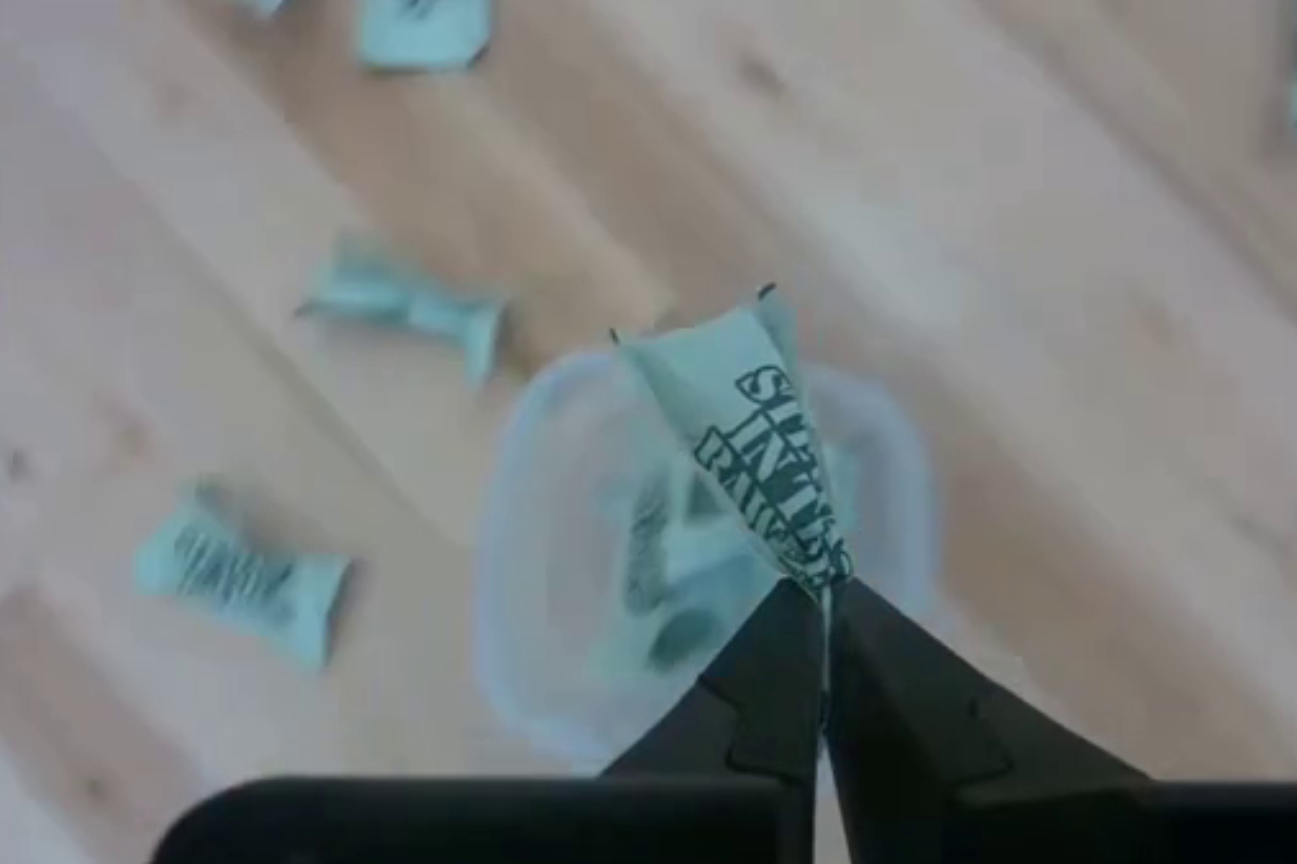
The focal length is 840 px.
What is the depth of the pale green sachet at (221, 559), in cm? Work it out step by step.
Actual size: about 5.2 cm
Endpoints: (160, 531), (332, 611)
Size in the image = sqrt((332 - 160)^2 + (611 - 531)^2) = 190 px
Distance = focal length * actual size / size in the image = 840 * 5.2 / 190 = 23.0 cm
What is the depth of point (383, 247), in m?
0.228
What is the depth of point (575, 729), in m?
0.215
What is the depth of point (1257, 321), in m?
0.209
